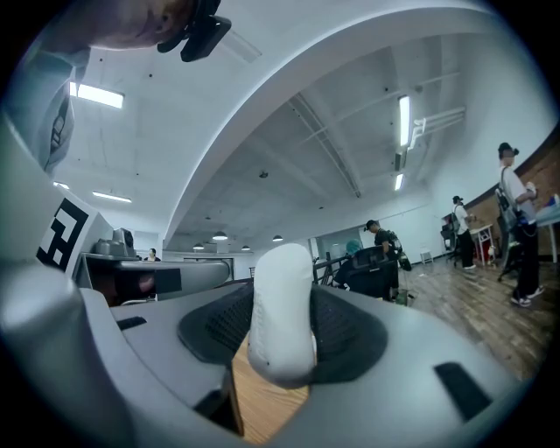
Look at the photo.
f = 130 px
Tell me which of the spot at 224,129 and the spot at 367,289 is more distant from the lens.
spot at 367,289
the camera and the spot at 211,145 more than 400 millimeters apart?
Yes
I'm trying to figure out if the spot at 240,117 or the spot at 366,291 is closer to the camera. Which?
spot at 240,117
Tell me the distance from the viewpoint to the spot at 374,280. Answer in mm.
1018
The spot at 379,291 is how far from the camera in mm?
1007
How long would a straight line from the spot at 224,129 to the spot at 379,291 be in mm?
1775
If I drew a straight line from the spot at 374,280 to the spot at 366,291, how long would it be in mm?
135
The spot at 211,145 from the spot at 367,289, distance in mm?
1709
